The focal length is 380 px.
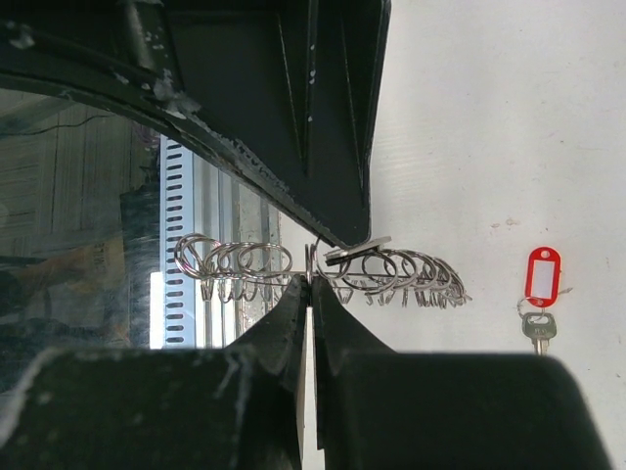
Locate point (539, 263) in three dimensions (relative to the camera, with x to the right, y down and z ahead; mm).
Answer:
(184, 21, 308)

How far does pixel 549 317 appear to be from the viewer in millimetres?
301

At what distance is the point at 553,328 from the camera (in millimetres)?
300

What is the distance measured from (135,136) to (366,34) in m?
0.382

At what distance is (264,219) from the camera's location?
369 millimetres

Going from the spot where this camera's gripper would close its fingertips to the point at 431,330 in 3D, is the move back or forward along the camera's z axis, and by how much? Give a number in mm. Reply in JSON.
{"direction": "forward", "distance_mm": 169}

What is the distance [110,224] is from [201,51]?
0.372 metres

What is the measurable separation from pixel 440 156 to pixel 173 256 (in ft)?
0.899

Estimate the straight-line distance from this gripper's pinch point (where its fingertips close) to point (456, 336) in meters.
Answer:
0.213

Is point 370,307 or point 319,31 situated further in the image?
point 370,307

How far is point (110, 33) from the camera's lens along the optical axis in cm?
7.8

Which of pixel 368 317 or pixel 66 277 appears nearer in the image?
pixel 368 317

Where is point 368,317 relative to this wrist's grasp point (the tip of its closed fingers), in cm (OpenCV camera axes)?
(4.8, 5.2, 18.2)

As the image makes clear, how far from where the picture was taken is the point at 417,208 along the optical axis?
1.108 feet

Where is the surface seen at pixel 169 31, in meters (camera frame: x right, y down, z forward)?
(-0.031, -0.044, 0.080)

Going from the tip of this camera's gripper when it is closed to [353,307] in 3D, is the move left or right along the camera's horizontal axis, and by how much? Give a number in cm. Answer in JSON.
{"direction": "right", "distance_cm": 3.6}

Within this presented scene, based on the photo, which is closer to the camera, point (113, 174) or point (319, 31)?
point (319, 31)

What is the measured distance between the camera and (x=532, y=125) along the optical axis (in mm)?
328

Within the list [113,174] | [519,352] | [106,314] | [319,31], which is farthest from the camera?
[113,174]

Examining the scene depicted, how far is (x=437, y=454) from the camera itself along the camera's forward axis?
29 millimetres

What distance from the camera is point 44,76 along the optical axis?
79 millimetres

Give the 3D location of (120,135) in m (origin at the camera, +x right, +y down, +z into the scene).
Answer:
(-0.218, -0.115, 0.425)

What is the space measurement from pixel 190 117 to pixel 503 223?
30.1 centimetres

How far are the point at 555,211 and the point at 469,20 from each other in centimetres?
19.5

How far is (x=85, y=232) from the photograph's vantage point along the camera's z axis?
16.23 inches

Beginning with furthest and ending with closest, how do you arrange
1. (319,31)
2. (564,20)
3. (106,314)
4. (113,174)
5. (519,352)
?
(113,174), (106,314), (564,20), (519,352), (319,31)
